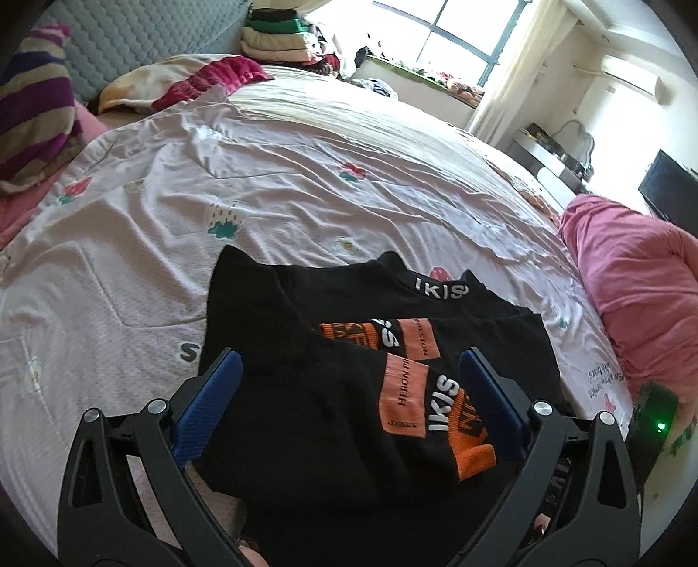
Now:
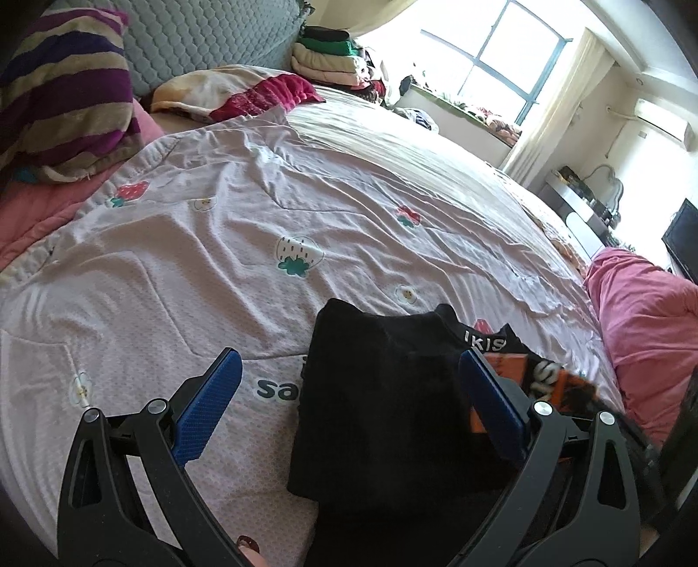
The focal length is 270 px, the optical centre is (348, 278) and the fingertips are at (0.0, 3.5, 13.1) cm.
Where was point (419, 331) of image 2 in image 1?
[357, 281]
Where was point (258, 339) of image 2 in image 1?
[184, 303]
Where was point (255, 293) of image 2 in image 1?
[183, 260]
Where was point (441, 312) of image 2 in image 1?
[385, 259]
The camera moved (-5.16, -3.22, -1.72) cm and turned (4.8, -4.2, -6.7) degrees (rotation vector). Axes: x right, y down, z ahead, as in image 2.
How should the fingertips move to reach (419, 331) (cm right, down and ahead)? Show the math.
In image 1: (357, 281)
Lens distortion: small
Without the rotation = (357, 281) rotated by (-4.8, 4.2, 6.7) degrees = (375, 306)
Shift in x = 375 - 419 = -44 px
Pixels from centre = 375 - 348 = 27 px
Depth = (focal length * move right - pixels from centre * move ahead) / shift = (270 * (-5.16) - 27 * (-1.72)) / (-44) = (-1393.2 - (-46.44)) / (-44) = -1346.76 / (-44) = 30.6 cm
Right of the camera ~ 8.3 cm
Down from the camera ~ 6.3 cm
From the fingertips = (right, down, depth) - fingertips = (8.3, 6.3, 30.6) - (0.0, 3.5, 13.1) = (8.3, 2.8, 17.5) cm
Between the fingers? no
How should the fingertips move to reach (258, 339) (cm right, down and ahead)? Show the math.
In image 1: (184, 303)
Lens distortion: too large to triangulate
Estimated depth ~ 23.3 cm
Right of the camera ~ -8.2 cm
Down from the camera ~ 5.6 cm
From the fingertips = (right, down, depth) - fingertips = (-8.2, 5.6, 23.3) - (0.0, 3.5, 13.1) = (-8.2, 2.1, 10.2) cm
Between the fingers? no
